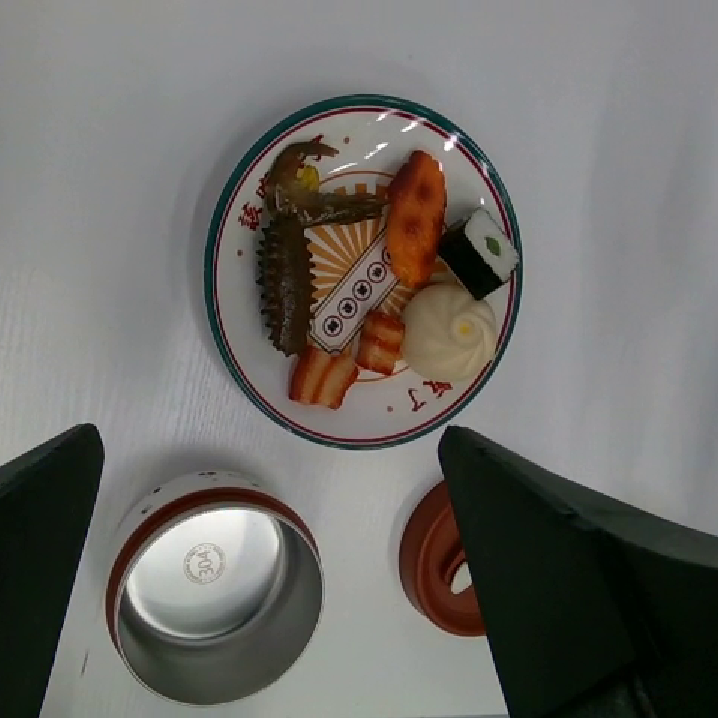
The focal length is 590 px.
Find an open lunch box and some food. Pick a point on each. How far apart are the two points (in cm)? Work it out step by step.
Open lunch box: pixel (218, 585), depth: about 34.4 cm
Food: pixel (415, 240), depth: about 33.4 cm
Difference in the image plane: about 23.2 cm
Depth difference = 34.4 - 33.4 = 1.0 cm
Distance = sqrt(difference in the image plane^2 + depth difference^2) = sqrt(23.2^2 + 1.0^2) = 23.2 cm
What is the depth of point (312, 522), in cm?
36.6
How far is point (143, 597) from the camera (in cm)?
32.9
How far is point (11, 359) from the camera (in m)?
0.299
